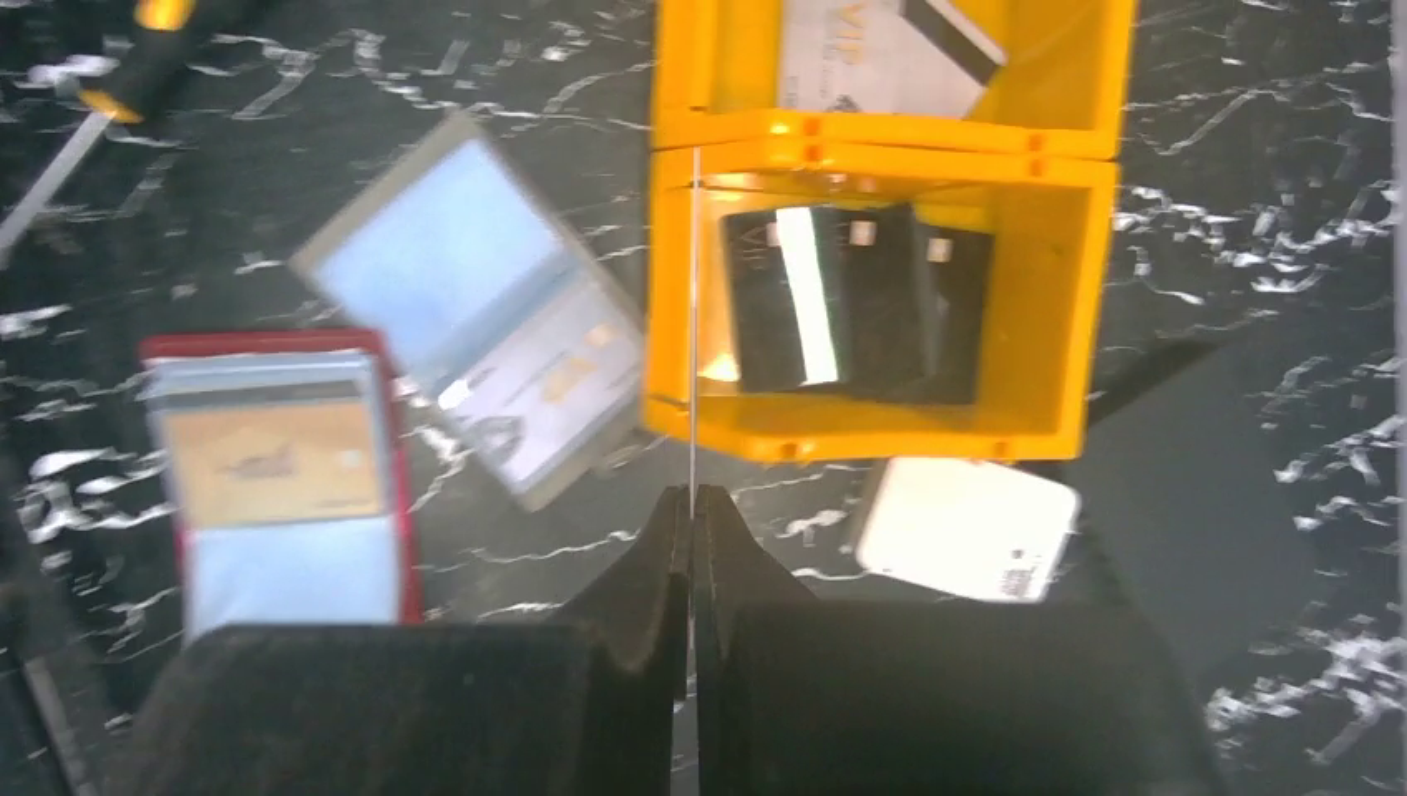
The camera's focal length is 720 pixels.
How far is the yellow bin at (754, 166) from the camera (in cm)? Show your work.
True size ≈ 11.7 cm
Edge pixels: (896, 455), (908, 150)
Size in pixels = √((908 - 896)² + (455 - 150)²) = 305 px
Depth = focal length · true size / size in pixels = 720 · 11.7 / 305 = 27.6 cm
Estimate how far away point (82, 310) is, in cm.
31.7
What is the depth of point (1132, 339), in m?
0.375
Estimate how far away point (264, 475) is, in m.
0.323
